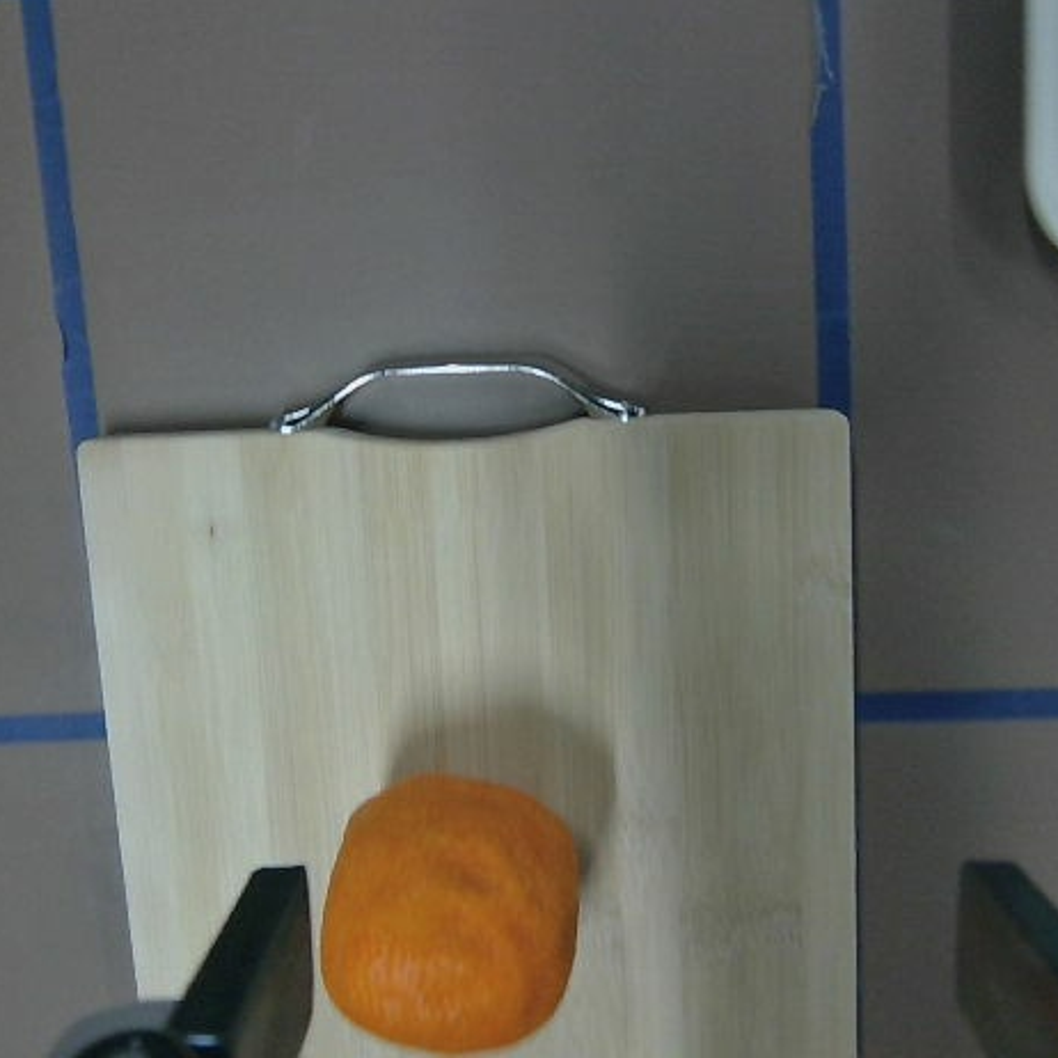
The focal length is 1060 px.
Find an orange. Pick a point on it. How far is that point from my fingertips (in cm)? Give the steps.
Where the fingertips would meet: at (623, 892), depth ≈ 16.0 cm
Orange: at (452, 891), depth ≈ 27.9 cm
Forward = object depth - fingertip depth = 27.9 - 16.0 = 11.9 cm
Right of the fingertips ≈ -3.6 cm
Down from the fingertips ≈ 4.3 cm
Straight-line distance = √(forward² + right² + down²) = √(11.9² + (-3.6)² + 4.3²) = 13.2 cm
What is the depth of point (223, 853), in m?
0.34
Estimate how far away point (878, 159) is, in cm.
30.5
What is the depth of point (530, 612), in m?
0.31
